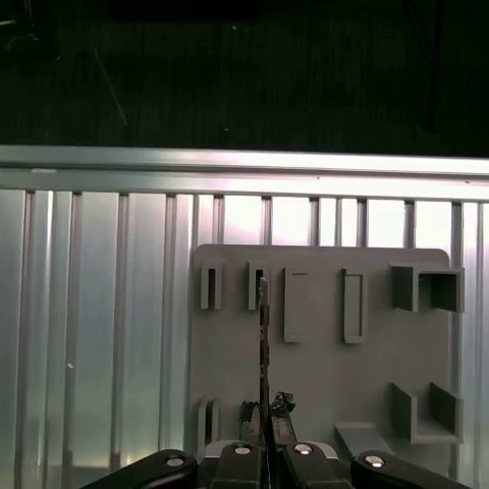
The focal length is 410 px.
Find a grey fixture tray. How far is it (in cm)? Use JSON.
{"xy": [359, 315], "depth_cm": 31.7}
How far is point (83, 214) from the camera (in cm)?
33.3
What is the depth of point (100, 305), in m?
0.331
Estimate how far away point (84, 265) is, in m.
0.332
